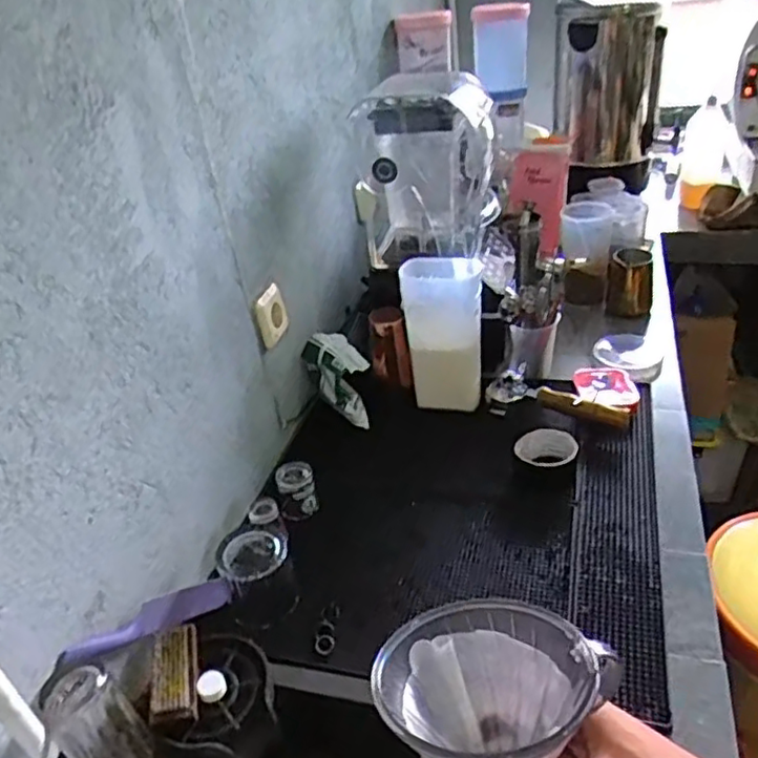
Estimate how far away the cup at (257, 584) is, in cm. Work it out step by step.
Opposite edges: (257, 527), (257, 629)
True span ≈ 12.1 cm
Apparent span = 629 - 527 = 102 px
Focal length ≈ 670 px
Distance = focal length * true span / apparent span = 670 * 12.1 / 102 = 79.5 cm
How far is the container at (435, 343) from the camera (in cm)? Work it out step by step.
Opposite edges: (439, 257), (439, 410)
True span ≈ 24.6 cm
Apparent span = 410 - 257 = 153 px
Distance = focal length * true span / apparent span = 670 * 24.6 / 153 = 107.7 cm
